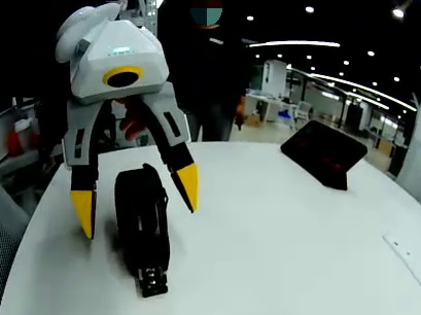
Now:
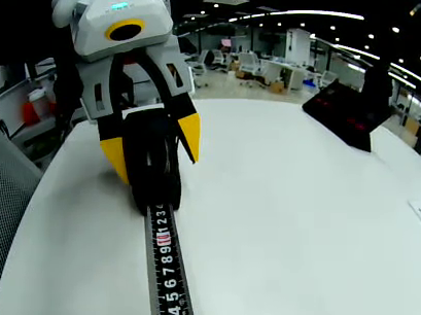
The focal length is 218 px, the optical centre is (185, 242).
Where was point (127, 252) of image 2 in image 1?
[122, 310]
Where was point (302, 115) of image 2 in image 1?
[280, 157]
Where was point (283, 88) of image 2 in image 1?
[259, 120]
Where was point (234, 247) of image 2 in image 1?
[223, 303]
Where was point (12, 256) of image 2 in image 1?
[5, 306]
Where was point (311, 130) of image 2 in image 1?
[290, 173]
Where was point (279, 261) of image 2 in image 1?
[265, 313]
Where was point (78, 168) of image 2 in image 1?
[66, 215]
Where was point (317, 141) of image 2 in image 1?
[296, 185]
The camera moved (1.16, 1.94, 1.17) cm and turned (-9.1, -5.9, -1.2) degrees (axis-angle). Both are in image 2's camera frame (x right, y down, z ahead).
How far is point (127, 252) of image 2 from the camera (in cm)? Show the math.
In image 1: (122, 310)
Lens distortion: too large to triangulate
Depth by eye: about 17.0 cm
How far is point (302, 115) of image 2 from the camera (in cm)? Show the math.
In image 1: (280, 157)
Lens distortion: too large to triangulate
Depth by eye: about 34.6 cm
